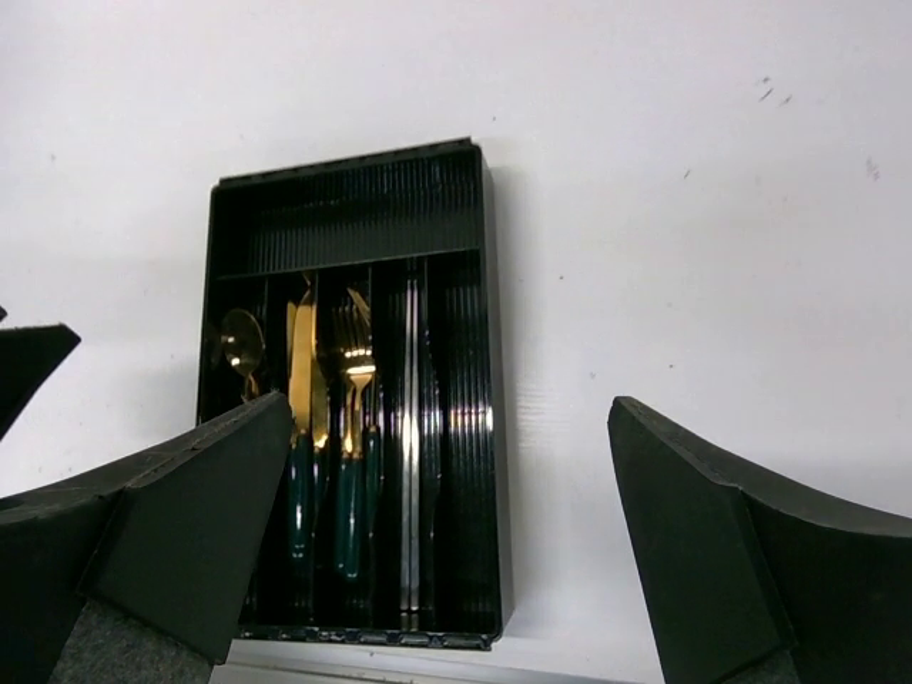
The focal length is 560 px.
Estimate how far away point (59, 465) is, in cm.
48.0
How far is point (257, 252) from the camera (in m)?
0.463
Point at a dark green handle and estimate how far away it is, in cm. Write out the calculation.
Location: (349, 505)
Edges: (345, 577), (353, 458)
Size in pixels = sqrt((353 - 345)^2 + (577 - 458)^2) = 119 px
Actual size: about 8.1 cm
Depth = focal length * actual size / size in pixels = 560 * 8.1 / 119 = 38.1 cm
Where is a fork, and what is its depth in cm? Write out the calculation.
Location: (352, 317)
Edges: (354, 291), (356, 579)
Size in pixels = sqrt((356 - 354)^2 + (579 - 291)^2) = 288 px
Actual size: about 20.5 cm
Depth = focal length * actual size / size in pixels = 560 * 20.5 / 288 = 39.9 cm
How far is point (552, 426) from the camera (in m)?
0.390
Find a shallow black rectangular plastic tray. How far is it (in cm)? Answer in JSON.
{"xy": [365, 224], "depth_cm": 45.0}
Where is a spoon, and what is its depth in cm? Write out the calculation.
Location: (242, 334)
Edges: (226, 358), (263, 349)
Size in pixels = sqrt((263 - 226)^2 + (358 - 349)^2) = 38 px
Actual size: about 3.0 cm
Depth = focal length * actual size / size in pixels = 560 * 3.0 / 38 = 44.2 cm
